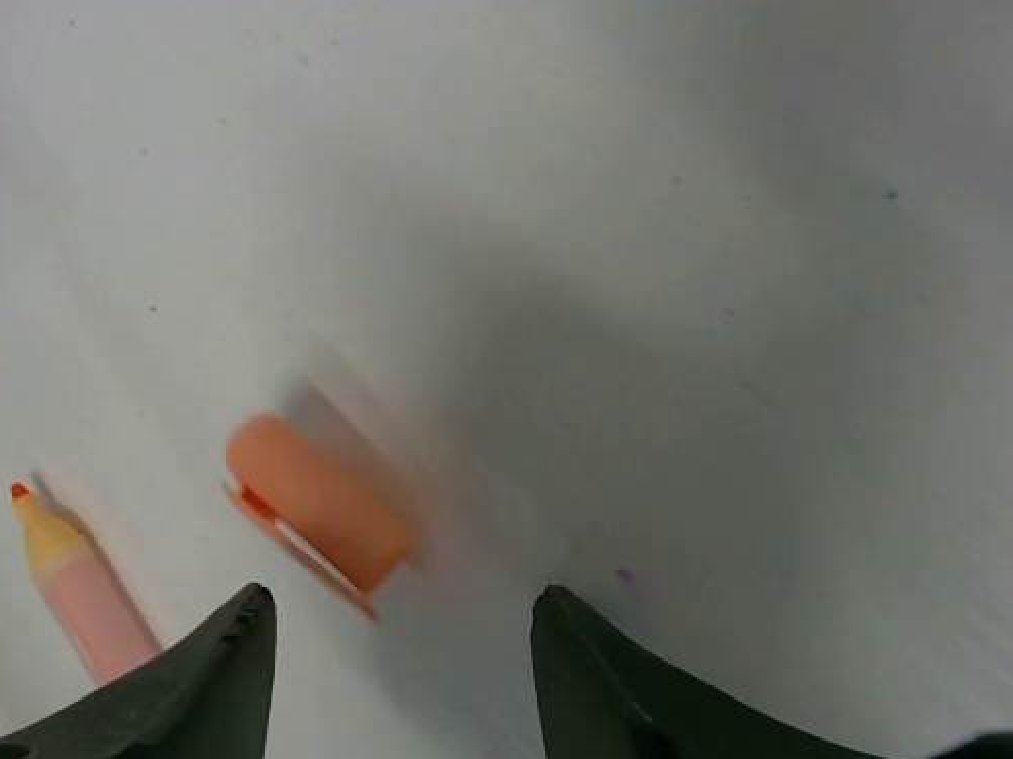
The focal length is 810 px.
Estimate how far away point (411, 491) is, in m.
0.162
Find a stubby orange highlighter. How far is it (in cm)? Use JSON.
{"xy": [99, 620], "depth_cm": 23.0}
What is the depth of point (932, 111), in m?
0.098
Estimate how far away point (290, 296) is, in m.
0.165
